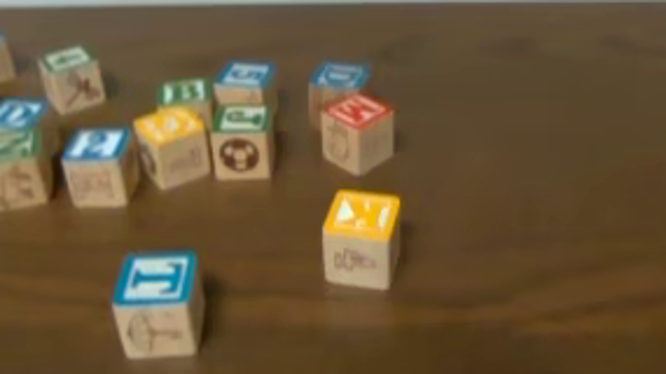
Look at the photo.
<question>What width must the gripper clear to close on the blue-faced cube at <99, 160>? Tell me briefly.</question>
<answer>I'd estimate 3.7 cm.</answer>
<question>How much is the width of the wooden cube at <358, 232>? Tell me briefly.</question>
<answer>About 3.4 cm, judging by the image.</answer>
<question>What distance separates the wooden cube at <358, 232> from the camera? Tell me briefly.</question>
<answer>It's 32.9 cm away.</answer>
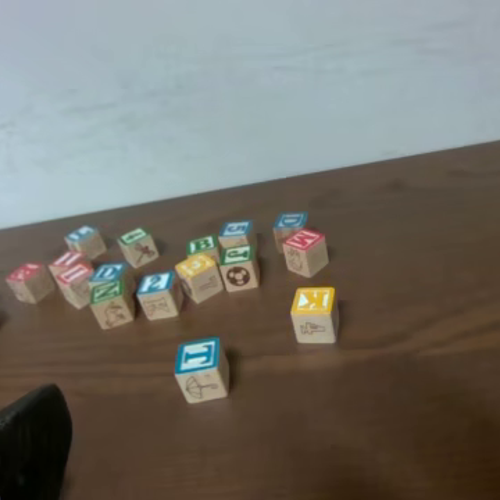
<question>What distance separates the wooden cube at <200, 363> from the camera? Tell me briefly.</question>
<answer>It's 30.4 cm away.</answer>
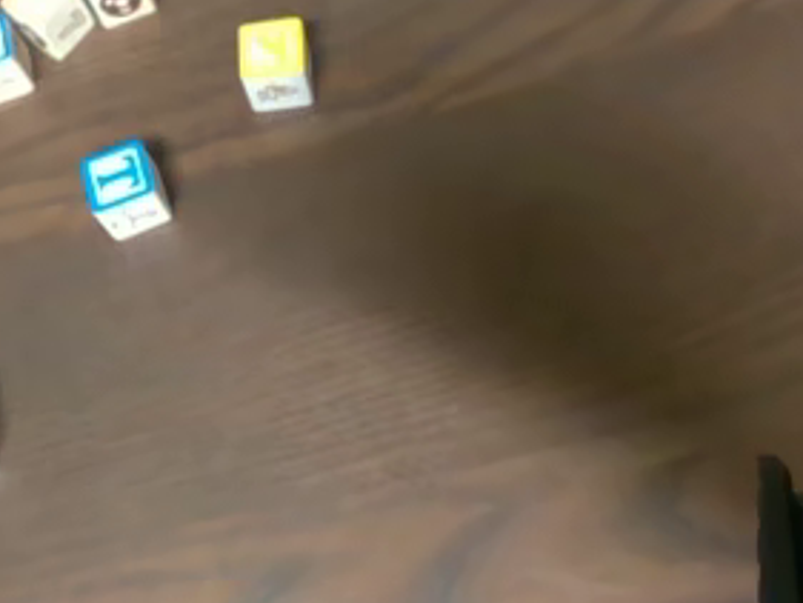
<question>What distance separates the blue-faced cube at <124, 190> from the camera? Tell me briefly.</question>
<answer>It's 41.6 cm away.</answer>
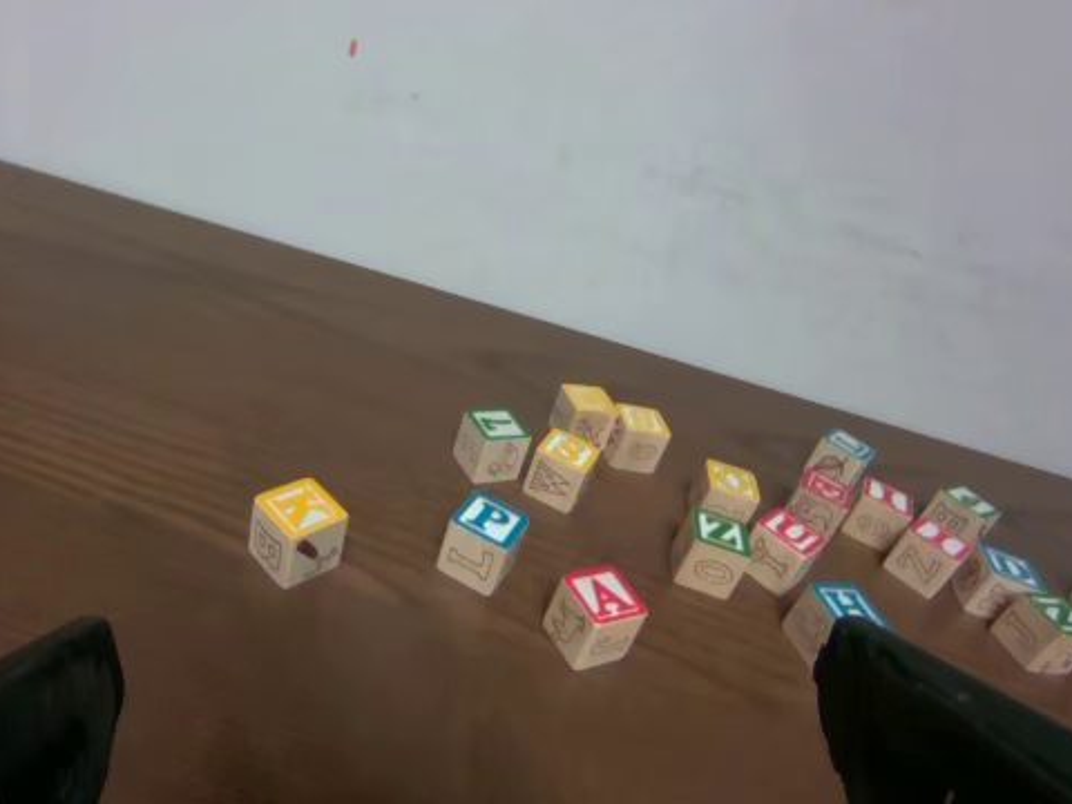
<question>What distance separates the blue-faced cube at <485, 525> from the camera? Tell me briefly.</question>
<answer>It's 32.7 cm away.</answer>
